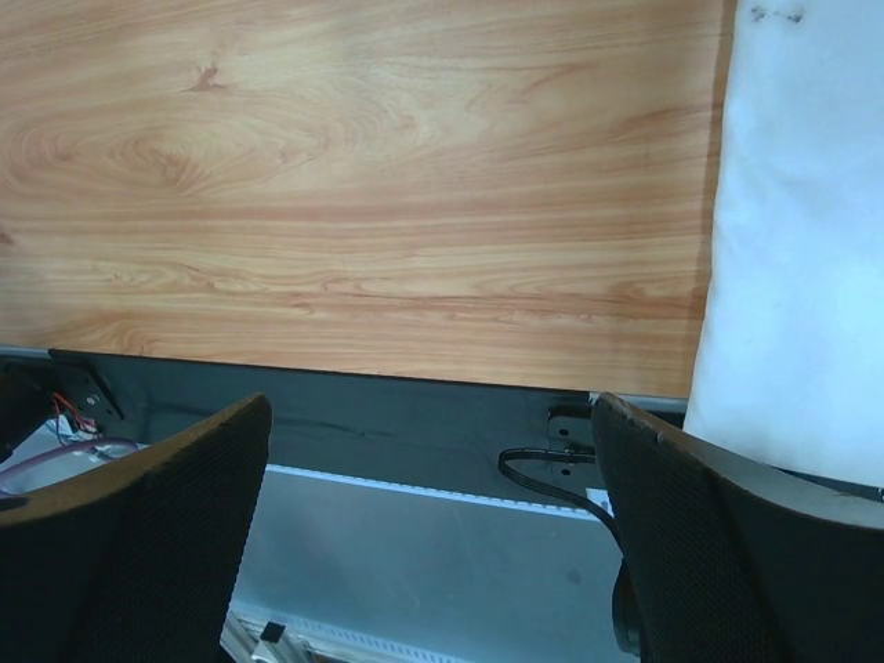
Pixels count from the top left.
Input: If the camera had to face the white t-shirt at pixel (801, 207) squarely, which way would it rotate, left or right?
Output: right
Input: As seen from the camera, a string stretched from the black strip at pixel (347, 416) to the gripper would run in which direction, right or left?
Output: right
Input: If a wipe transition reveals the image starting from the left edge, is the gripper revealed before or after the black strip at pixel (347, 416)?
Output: after
